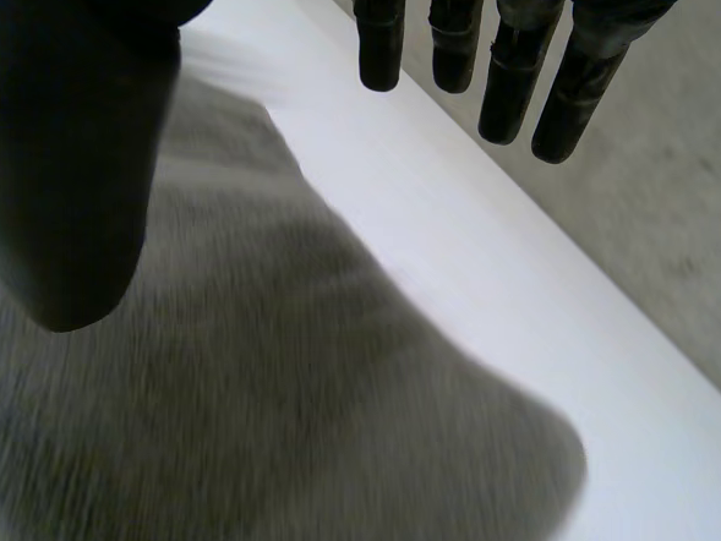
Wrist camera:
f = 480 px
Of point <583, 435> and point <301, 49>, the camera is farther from point <301, 49>.
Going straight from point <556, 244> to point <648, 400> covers 21.7 centimetres.
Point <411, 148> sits 58.1 centimetres from the camera.
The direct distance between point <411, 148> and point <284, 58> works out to 18.8 centimetres.
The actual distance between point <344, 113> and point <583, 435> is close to 40.6 centimetres.
